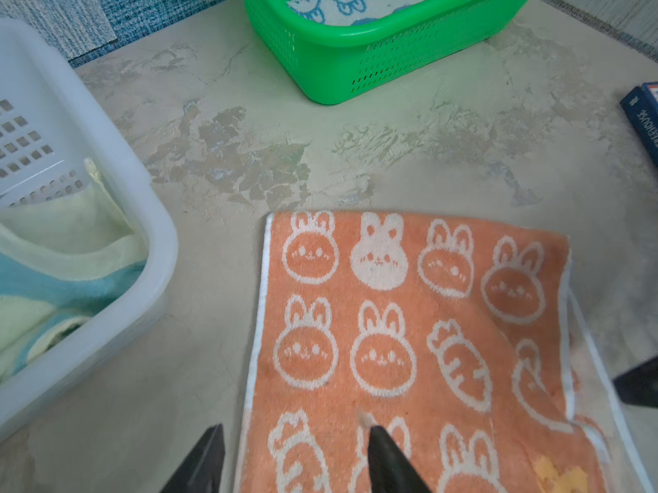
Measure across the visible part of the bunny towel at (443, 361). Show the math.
Physical size ≈ 25.1 cm
Edge pixels: (251, 361), (569, 361)
Size in the image = 569 - 251 = 318 px
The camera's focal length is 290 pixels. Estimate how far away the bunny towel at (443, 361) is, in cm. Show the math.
Depth = focal length × physical size / size in the image = 290 × 25.1 / 318 = 22.9 cm
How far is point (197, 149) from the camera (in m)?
0.307
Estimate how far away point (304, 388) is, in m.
0.212
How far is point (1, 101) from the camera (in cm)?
24.0
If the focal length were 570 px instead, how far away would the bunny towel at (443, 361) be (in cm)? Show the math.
Depth = focal length × physical size / size in the image = 570 × 25.1 / 318 = 45.0 cm
